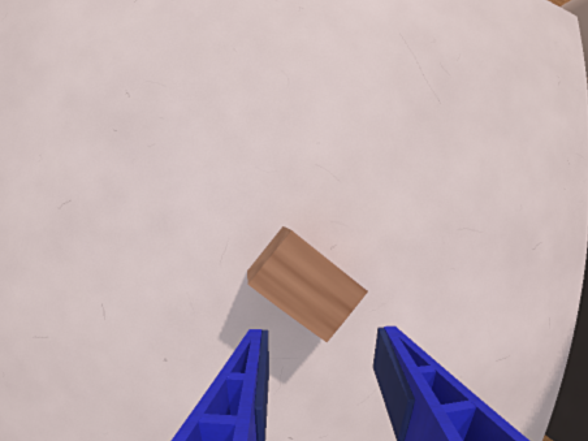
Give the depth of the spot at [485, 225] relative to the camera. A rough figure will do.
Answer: 8 inches
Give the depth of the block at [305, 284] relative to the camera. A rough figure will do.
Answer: 6 inches
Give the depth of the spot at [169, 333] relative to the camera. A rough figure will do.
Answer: 7 inches
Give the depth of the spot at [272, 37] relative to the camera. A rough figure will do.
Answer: 7 inches
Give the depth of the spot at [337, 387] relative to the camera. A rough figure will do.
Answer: 8 inches
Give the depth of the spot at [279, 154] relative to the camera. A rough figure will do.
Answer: 7 inches
